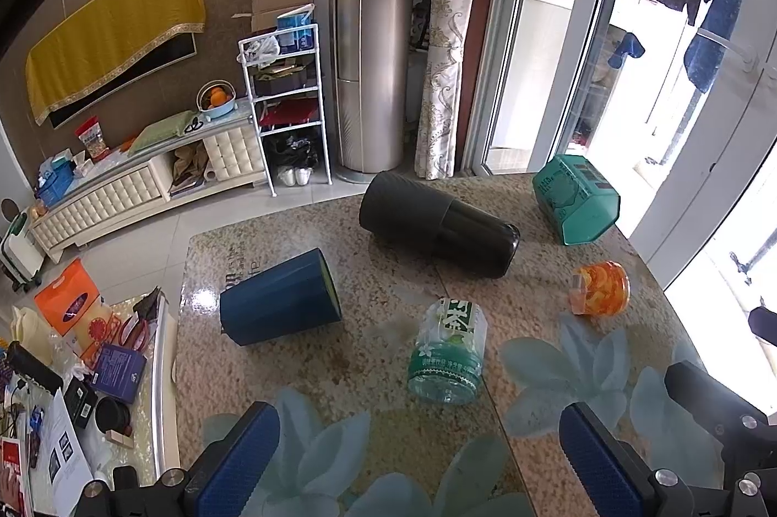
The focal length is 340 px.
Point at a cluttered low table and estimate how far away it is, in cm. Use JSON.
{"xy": [164, 383], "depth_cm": 62.1}
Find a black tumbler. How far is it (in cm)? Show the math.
Location: (438, 229)
Endpoints: (362, 196), (514, 255)
Apparent size = √((514 - 362)² + (255 - 196)²) = 163 px
Physical size ≈ 18.0 cm
Depth = focal length × physical size / apparent size = 340 × 18.0 / 163 = 37.5 cm
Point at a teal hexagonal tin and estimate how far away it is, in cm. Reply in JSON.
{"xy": [575, 198], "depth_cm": 38.3}
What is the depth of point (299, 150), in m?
1.491
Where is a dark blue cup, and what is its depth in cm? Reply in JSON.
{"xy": [280, 303], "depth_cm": 29.5}
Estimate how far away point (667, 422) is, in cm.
31.4
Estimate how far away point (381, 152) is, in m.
1.571
